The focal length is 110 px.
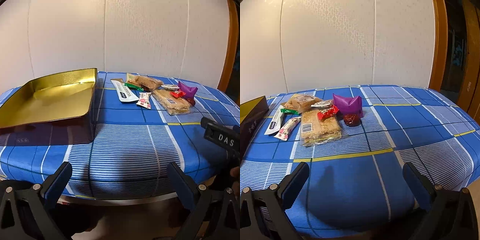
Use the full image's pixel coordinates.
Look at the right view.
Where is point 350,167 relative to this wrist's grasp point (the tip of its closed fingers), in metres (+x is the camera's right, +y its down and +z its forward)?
(-0.010, 0.018, 0.021)

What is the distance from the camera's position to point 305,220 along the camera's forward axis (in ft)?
0.256

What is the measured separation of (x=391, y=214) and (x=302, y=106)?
25.3 centimetres

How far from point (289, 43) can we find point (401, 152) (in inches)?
20.56

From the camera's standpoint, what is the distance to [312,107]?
0.791ft

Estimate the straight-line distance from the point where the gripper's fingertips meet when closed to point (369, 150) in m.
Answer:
0.051

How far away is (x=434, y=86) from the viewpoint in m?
0.561

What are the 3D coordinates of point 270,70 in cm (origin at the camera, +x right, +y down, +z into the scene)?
(-38.6, -22.7, 34.8)

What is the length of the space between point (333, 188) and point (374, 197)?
52 millimetres

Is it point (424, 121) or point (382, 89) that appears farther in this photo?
point (382, 89)

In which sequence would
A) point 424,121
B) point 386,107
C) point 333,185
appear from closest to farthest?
point 333,185 → point 424,121 → point 386,107

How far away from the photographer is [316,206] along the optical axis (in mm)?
96

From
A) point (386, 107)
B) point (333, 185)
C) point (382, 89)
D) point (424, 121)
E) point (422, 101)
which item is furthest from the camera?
point (382, 89)

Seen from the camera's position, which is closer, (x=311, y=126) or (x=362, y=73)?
(x=311, y=126)

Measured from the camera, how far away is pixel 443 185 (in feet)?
0.369

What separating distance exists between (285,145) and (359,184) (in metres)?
0.149

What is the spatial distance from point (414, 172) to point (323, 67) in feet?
1.524

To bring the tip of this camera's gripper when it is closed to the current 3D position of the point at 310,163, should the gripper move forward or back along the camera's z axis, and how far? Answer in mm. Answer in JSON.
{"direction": "forward", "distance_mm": 22}

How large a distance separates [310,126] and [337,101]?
7.2 cm

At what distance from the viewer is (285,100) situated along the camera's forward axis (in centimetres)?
33.4

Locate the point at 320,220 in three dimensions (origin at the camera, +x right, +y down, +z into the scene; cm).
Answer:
(-4.2, 10.9, 8.2)

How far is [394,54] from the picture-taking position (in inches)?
17.19

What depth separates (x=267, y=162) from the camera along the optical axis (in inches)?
5.40

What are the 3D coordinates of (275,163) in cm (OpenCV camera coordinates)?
(-13.7, 6.9, 13.7)

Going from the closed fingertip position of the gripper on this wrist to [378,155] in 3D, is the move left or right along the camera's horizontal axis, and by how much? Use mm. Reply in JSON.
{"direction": "right", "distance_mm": 31}

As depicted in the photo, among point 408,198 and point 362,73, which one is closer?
point 408,198

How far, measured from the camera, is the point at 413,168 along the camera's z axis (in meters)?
0.087
